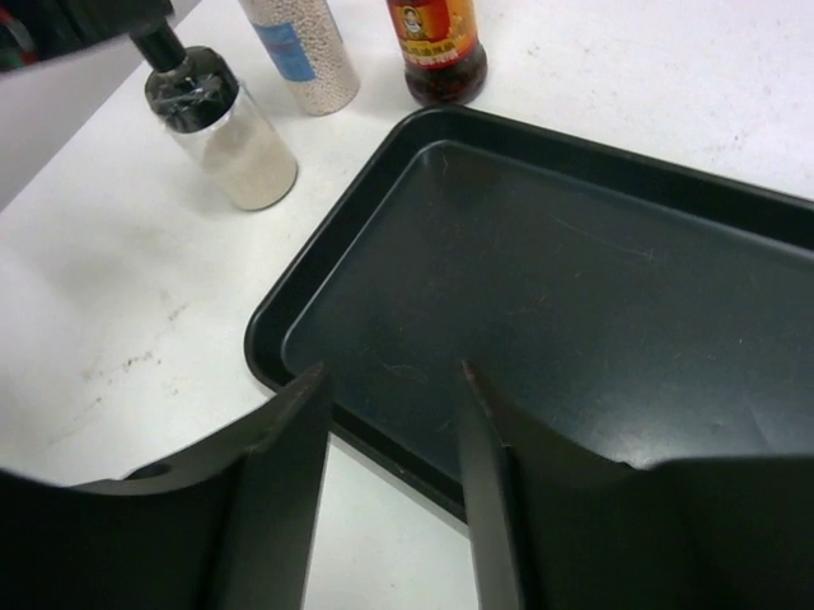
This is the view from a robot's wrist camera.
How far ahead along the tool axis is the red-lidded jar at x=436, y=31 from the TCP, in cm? Still 28.4 centimeters.
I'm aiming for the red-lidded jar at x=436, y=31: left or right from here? Right for the red-lidded jar at x=436, y=31.
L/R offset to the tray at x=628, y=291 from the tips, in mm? Probably 136 millimeters right.
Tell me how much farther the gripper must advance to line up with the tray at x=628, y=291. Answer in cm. 11.7 centimeters more.
